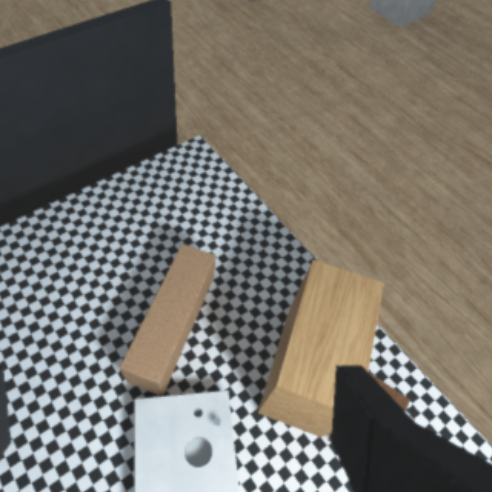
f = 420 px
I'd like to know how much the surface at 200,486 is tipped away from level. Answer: around 0°
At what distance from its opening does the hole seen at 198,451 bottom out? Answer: around 2.2 centimetres
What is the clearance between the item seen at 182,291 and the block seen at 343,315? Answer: around 10.7 centimetres
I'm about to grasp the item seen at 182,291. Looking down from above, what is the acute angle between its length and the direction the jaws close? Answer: around 69°
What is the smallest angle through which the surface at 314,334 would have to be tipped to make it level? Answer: around 0°
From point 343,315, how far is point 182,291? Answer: around 18.2 centimetres
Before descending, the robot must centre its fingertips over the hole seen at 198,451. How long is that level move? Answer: around 2.6 centimetres
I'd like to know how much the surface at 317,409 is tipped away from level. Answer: around 89°
